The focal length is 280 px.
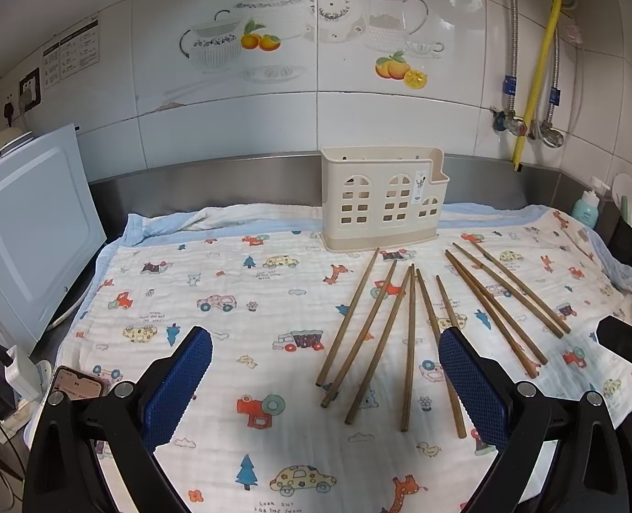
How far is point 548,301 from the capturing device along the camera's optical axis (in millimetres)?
310

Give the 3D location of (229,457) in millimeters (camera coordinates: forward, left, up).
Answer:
(185, 75, -170)

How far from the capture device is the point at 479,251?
418 mm

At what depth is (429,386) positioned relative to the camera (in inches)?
9.42

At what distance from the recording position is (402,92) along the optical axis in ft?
1.40

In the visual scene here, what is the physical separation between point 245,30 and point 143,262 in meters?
0.41

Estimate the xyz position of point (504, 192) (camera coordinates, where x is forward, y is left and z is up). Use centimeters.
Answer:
(53.3, -43.2, 14.7)

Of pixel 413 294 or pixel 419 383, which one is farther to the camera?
pixel 413 294

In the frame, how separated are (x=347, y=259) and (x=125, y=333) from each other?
12.71 inches

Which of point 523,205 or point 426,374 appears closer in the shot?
point 426,374

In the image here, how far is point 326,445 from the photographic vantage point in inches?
7.83

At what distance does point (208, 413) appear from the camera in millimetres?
218

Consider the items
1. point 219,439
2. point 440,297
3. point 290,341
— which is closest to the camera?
point 219,439

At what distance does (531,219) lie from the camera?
50.1cm

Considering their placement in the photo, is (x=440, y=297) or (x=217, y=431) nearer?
(x=217, y=431)

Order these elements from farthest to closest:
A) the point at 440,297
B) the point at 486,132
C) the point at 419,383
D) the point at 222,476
the point at 486,132 → the point at 440,297 → the point at 419,383 → the point at 222,476

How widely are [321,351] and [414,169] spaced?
0.26 m

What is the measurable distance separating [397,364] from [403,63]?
471 mm

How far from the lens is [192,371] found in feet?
0.29

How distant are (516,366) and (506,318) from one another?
75 mm

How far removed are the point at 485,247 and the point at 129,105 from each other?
69.0 cm

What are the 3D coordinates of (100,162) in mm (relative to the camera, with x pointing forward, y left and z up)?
(428, 442, 188)

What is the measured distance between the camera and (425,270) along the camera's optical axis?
381 millimetres
